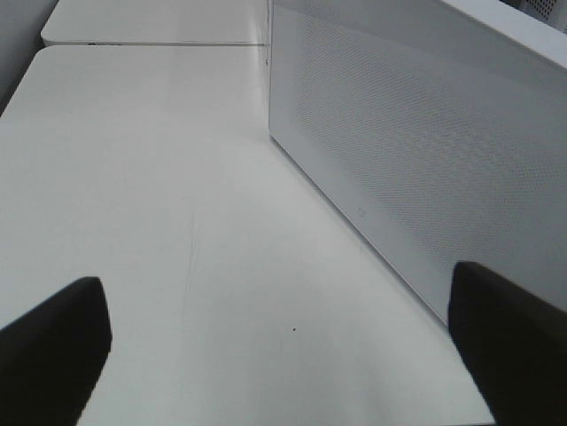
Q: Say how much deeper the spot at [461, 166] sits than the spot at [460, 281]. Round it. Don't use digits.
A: Eight inches
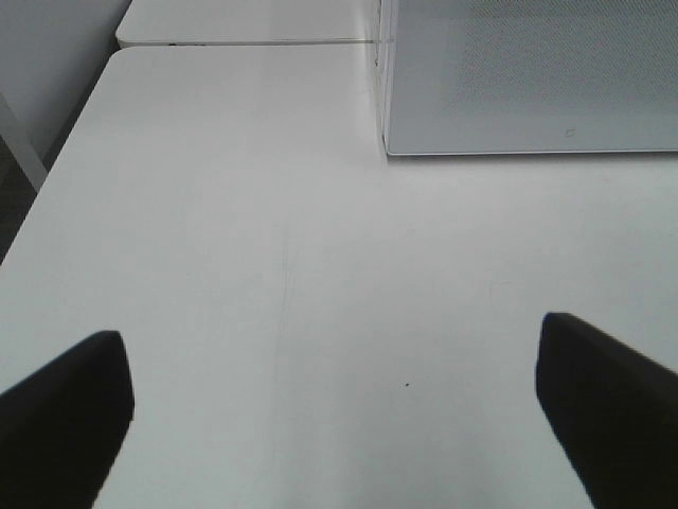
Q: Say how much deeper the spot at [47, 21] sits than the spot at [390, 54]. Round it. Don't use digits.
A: Six inches
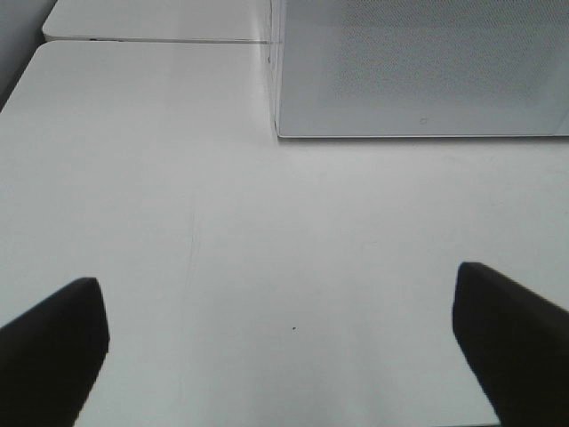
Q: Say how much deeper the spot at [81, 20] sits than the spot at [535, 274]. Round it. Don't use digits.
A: Eleven inches
